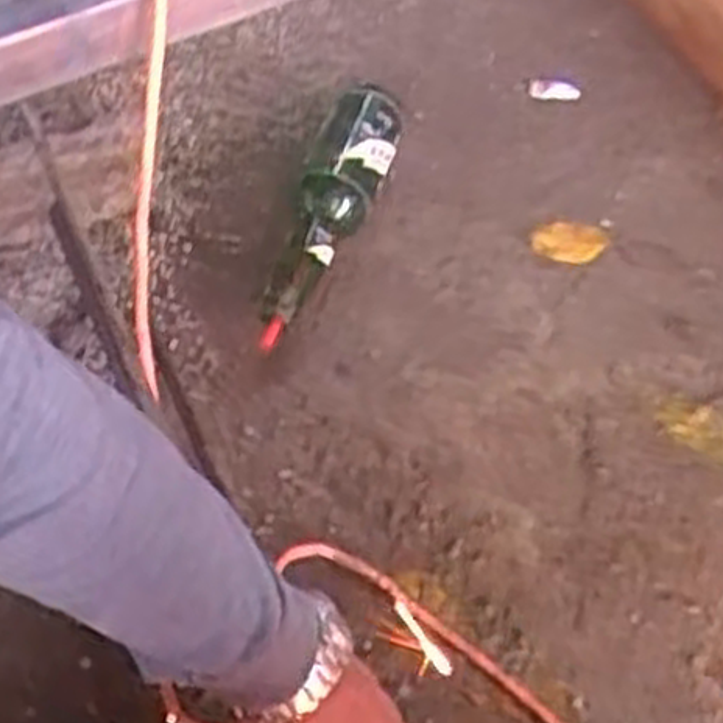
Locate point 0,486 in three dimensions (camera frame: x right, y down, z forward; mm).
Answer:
(-131, 46, 431)

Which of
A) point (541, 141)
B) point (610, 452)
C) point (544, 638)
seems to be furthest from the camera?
point (541, 141)

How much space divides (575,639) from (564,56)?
572 millimetres

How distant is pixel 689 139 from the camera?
109.2 centimetres

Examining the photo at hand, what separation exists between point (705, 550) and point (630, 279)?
0.826 feet

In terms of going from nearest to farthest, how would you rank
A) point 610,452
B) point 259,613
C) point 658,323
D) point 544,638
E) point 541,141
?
point 259,613 → point 544,638 → point 610,452 → point 658,323 → point 541,141

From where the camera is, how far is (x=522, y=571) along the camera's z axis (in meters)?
0.835

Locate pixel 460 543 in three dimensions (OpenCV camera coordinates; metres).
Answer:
(0.067, 0.123, 0.833)

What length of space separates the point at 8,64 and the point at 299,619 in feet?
0.998

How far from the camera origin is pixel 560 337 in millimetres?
960

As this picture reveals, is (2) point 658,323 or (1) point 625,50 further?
(1) point 625,50

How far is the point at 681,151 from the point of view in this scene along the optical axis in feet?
3.524

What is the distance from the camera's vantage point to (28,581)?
0.479 m

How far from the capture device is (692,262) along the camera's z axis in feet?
3.332

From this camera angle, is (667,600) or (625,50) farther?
(625,50)

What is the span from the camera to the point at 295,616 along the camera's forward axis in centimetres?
58.5

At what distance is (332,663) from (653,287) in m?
0.527

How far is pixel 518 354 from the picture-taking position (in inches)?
36.93

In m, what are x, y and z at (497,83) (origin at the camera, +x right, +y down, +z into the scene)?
(0.130, -0.265, 1.137)

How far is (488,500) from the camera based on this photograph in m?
0.856

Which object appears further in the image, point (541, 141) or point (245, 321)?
point (541, 141)

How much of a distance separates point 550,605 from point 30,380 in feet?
1.597
